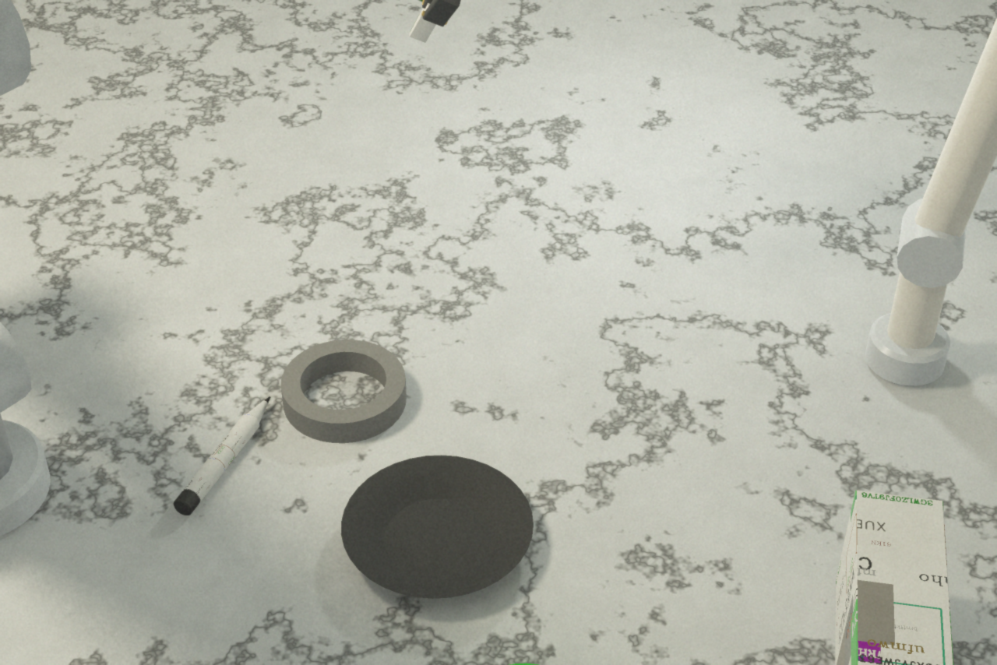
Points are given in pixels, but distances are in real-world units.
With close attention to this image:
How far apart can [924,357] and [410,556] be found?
0.494 m

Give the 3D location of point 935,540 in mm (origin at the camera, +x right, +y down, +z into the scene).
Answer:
(316, 151, 1125)

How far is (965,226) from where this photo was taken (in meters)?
1.313

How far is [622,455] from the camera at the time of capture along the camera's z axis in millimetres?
1335

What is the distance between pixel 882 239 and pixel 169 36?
2.888 feet

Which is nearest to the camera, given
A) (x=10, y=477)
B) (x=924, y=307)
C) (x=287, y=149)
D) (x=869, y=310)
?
(x=10, y=477)

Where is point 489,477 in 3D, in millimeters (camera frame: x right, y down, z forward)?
(-7, 120, 1290)

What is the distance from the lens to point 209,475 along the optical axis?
4.247ft

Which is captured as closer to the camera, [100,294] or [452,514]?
[452,514]

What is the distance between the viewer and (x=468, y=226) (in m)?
1.584

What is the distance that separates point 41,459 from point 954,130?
79.2 centimetres

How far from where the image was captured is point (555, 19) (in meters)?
1.905

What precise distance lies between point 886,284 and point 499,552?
1.693 feet

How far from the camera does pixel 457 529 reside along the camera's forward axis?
1265 millimetres

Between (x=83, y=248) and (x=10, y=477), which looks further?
(x=83, y=248)

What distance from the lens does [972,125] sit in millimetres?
1236

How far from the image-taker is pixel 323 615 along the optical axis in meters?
1.203
